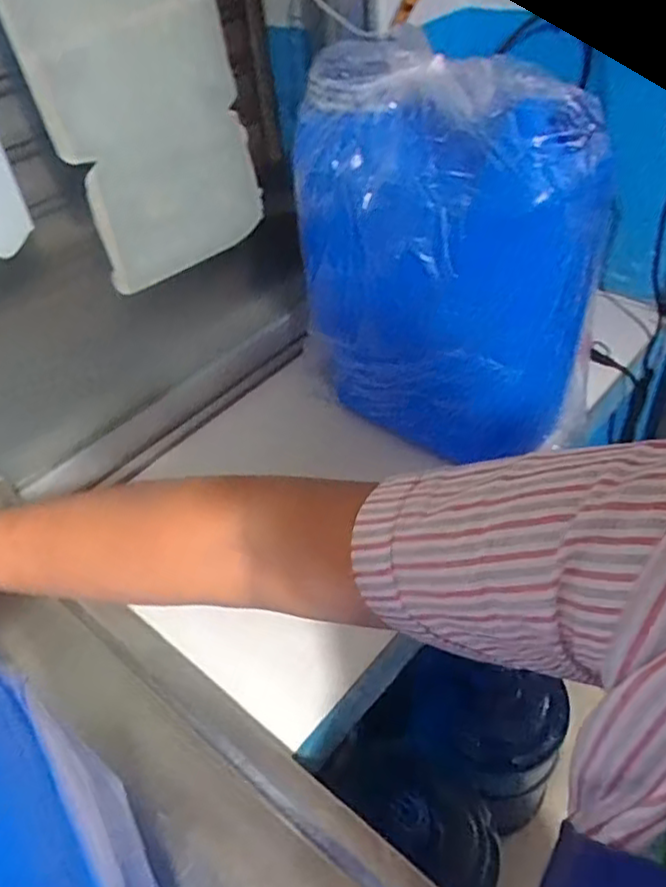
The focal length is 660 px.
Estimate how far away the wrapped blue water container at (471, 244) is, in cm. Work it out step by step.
Endpoints: (450, 57), (450, 462)
True size ≈ 45.8 cm
Size in pixels = 462 - 57 = 405 px
Depth = focal length × true size / size in pixels = 660 × 45.8 / 405 = 74.6 cm
